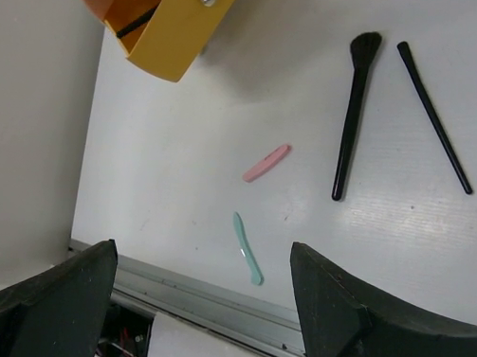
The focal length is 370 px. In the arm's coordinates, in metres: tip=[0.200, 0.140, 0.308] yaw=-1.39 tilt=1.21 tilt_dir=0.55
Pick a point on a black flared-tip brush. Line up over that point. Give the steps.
Black flared-tip brush: pixel (364, 46)
Where the gripper would land: (420, 265)
Error right in the picture ≈ -0.031 m
Error up in the picture ≈ 0.242 m
Picture right, in the arm's axes = (cos(yaw), sin(yaw)) = (cos(-1.39), sin(-1.39)) = (0.180, -0.984)
Picture up, in the arm's axes = (-sin(yaw), cos(yaw)) = (0.984, 0.180)
Move = error right × picture right + error up × picture up = -0.031 × (0.180, -0.984) + 0.242 × (0.984, 0.180) = (0.233, 0.074) m
Goal = tip + move = (0.200, 0.140) + (0.233, 0.074) = (0.433, 0.214) m
Distance to move = √(0.233² + 0.074²) = 0.244 m
Lined up already (within 0.02 m)? 0.244 ≥ 0.02, so no
